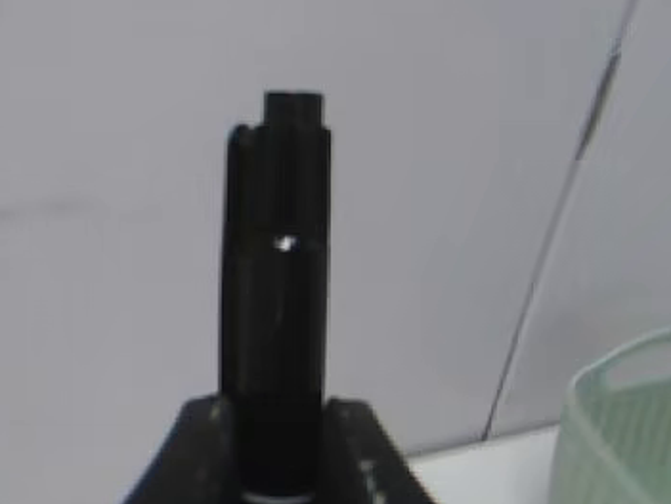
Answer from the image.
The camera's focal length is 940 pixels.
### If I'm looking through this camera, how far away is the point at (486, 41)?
395 millimeters

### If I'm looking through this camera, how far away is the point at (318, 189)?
106 millimeters

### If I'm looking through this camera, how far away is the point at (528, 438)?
552 millimeters

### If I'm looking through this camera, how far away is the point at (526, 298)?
499 millimeters

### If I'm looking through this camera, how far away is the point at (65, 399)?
385 millimeters

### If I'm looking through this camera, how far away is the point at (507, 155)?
437 millimeters

